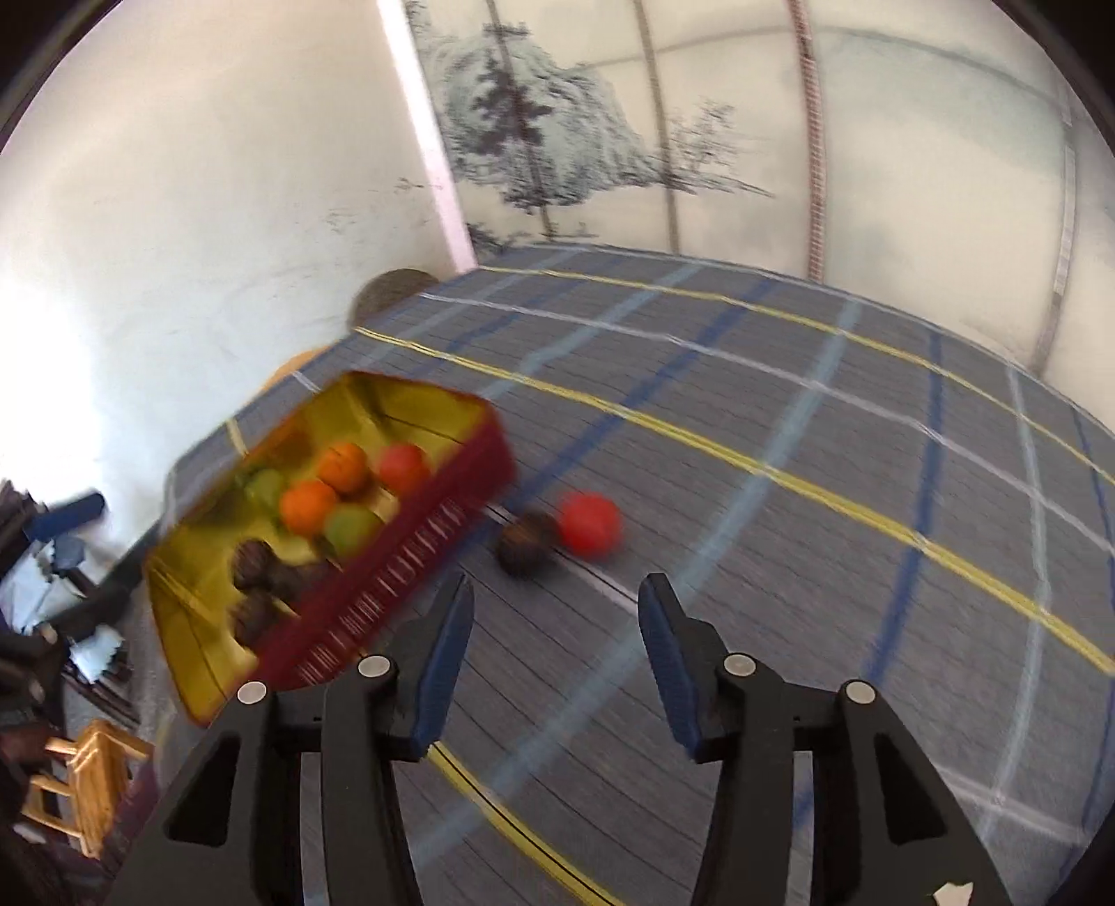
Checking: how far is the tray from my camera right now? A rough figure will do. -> Approx. 34 centimetres.
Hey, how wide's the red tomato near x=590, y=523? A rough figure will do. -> Approx. 3 centimetres.
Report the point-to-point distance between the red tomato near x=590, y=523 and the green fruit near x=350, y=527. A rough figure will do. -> Approx. 13 centimetres.
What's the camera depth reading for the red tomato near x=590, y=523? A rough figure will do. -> Approx. 20 centimetres.
